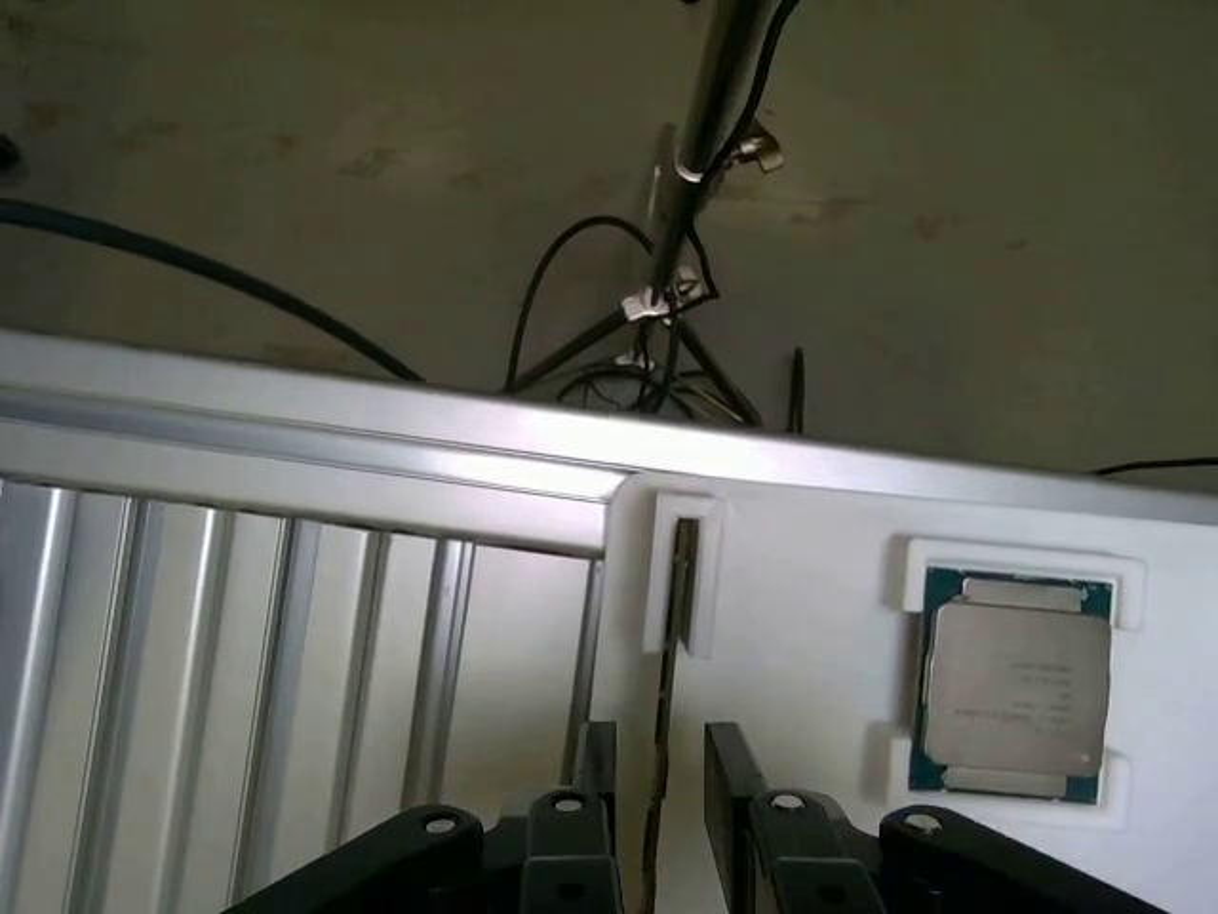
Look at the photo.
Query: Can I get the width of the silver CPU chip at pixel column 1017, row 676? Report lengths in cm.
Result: 4.3
